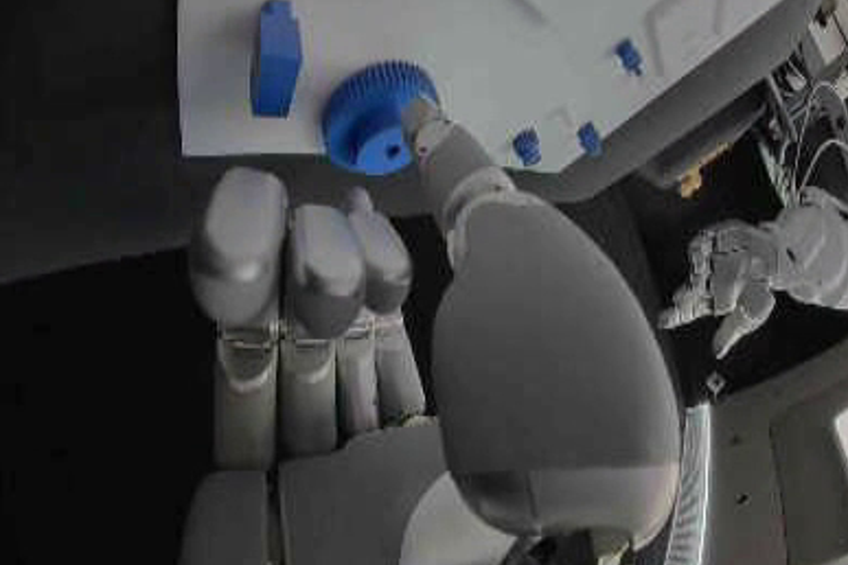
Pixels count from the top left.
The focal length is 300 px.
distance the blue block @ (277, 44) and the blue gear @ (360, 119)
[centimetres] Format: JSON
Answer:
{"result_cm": 5.8}
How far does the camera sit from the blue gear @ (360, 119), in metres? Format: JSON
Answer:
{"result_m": 0.125}
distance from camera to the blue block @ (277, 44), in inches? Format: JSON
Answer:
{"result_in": 2.7}
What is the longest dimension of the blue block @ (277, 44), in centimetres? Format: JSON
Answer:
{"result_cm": 3.0}
